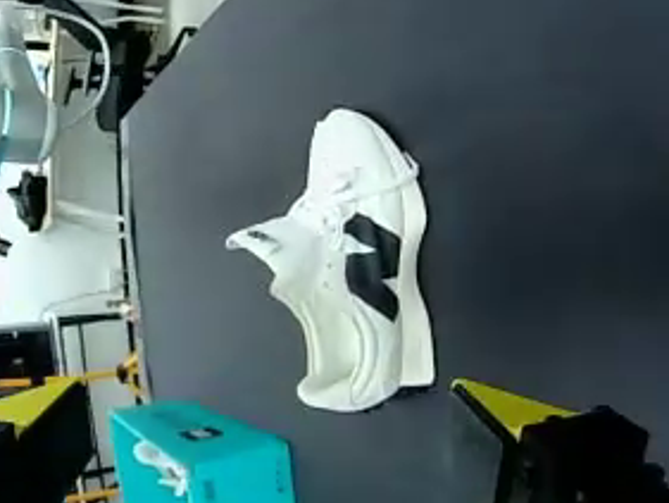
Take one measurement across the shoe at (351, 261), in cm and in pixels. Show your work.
Actual size ≈ 15.1 cm
Endpoints: (276, 297), (425, 227)
Size in the image = √((425 − 276)² + (297 − 227)²) = 165 px
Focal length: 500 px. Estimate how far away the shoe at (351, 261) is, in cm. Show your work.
Distance from the camera = focal length × actual size ÷ size in the image = 500 × 15.1 ÷ 165 = 45.8 cm
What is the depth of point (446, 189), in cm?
43.4
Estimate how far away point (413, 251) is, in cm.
45.2
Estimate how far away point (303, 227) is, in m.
0.44
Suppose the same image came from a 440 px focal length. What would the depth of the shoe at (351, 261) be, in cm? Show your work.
Distance from the camera = focal length × actual size ÷ size in the image = 440 × 15.1 ÷ 165 = 40.3 cm
